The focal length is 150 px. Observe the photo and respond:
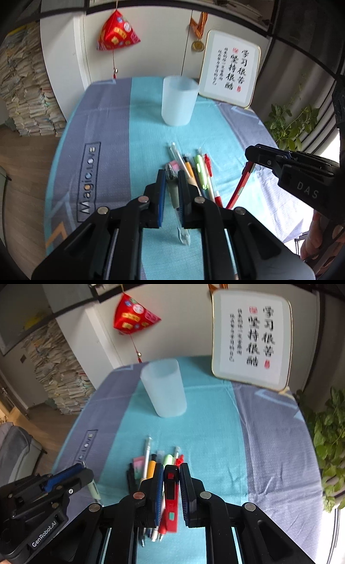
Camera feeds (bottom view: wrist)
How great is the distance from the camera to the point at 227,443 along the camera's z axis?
231 millimetres

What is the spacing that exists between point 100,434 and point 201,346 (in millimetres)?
566

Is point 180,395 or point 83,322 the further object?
point 83,322

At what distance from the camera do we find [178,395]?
0.850 ft

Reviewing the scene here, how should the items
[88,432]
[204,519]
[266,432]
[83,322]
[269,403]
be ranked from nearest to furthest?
[204,519] < [266,432] < [269,403] < [88,432] < [83,322]

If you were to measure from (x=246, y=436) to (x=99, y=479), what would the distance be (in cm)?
27.8

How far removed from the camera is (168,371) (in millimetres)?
268

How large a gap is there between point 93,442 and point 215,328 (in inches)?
15.51

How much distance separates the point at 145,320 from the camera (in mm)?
474

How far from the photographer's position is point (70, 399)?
1173 mm

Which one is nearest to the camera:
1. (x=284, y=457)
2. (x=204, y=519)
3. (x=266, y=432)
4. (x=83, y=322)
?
(x=204, y=519)

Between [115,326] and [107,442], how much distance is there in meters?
0.417

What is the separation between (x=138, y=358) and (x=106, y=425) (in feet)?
1.293

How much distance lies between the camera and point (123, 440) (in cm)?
28.3

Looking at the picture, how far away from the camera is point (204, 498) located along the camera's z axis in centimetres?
7.3

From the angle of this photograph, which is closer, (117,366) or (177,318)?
(177,318)

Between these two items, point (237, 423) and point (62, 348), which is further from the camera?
point (62, 348)

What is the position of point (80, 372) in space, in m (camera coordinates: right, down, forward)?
(-0.685, -0.393, 0.884)

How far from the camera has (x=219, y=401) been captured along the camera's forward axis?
0.294m

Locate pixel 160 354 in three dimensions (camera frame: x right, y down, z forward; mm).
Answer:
(-60, -346, 673)

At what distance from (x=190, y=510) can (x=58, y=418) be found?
199.8 centimetres

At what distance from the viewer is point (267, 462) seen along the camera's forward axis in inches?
7.48

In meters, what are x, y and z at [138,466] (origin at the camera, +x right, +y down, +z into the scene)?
(-0.057, 0.069, 0.230)
